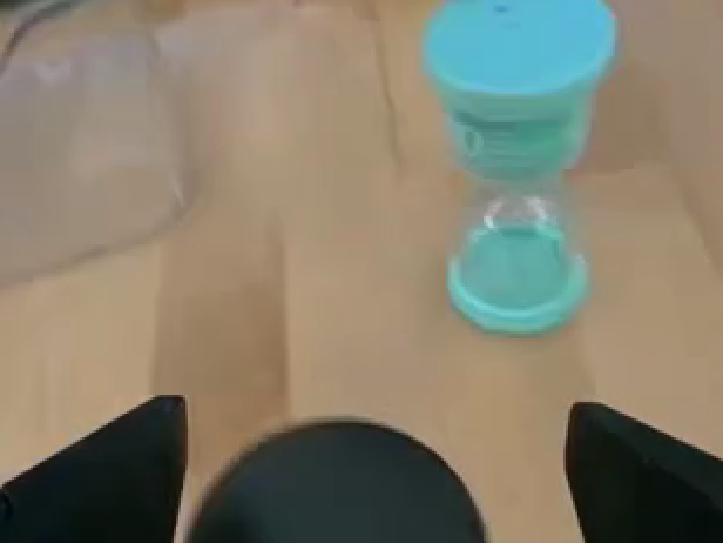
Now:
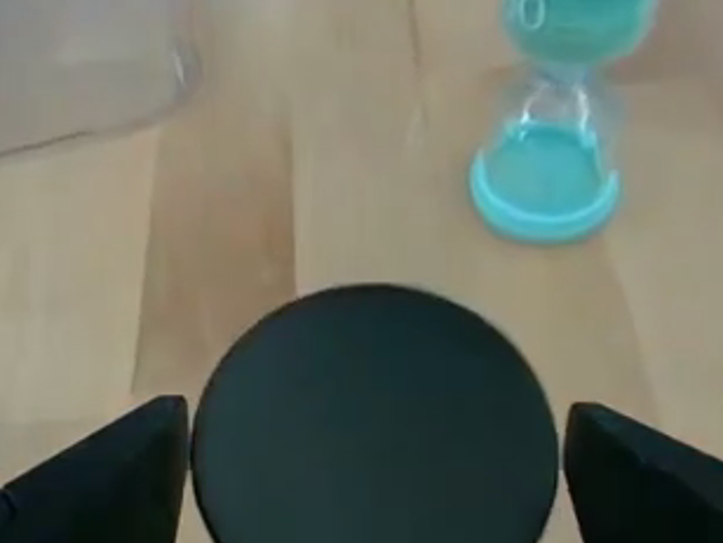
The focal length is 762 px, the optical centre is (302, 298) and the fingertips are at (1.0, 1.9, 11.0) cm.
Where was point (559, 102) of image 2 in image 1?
[516, 207]
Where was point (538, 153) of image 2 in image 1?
[506, 252]
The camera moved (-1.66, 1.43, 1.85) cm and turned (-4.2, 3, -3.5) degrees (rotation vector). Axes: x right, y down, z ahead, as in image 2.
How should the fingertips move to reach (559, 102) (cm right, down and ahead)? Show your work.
Match in image 1: (516, 207)
Lens distortion: small
Without the rotation = (516, 207) rotated by (4.2, -3, 3.5) degrees = (482, 163)
Shift in x = 482 - 559 = -77 px
Pixels from centre = 482 - 302 = 180 px
Depth = (focal length × move right - pixels from centre × move ahead) / shift = (762 × (-1.66) - 180 × 1.85) / (-77) = (-1264.92 - 333) / (-77) = -1597.92 / (-77) = 20.8 cm
Right of the camera = (x - centre x) × depth / focal length = (559 - 302) × 20.8 / 762 = 7.0 cm
Down from the camera = (y - centre y) × depth / focal length = (102 - 298) × 20.8 / 762 = -5.4 cm
Offset = (right, down, depth) - fingertips = (7.0, -5.4, 20.8) - (1.0, 1.9, 11.0) = (6.0, -7.3, 9.8) cm
Between the fingers? no
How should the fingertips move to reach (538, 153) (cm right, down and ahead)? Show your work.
Match in image 1: (506, 252)
Lens distortion: small
Without the rotation = (506, 252) rotated by (4.2, -3, 3.5) degrees = (469, 208)
Shift in x = 469 - 538 = -69 px
Pixels from centre = 469 - 302 = 167 px
Depth = (focal length × move right - pixels from centre × move ahead) / shift = (762 × (-1.66) - 167 × 1.85) / (-69) = (-1264.92 - 308.95) / (-69) = -1573.87 / (-69) = 22.8 cm
Right of the camera = (x - centre x) × depth / focal length = (538 - 302) × 22.8 / 762 = 7.1 cm
Down from the camera = (y - centre y) × depth / focal length = (153 - 298) × 22.8 / 762 = -4.3 cm
Offset = (right, down, depth) - fingertips = (7.1, -4.3, 22.8) - (1.0, 1.9, 11.0) = (6.1, -6.2, 11.8) cm
Between the fingers? no
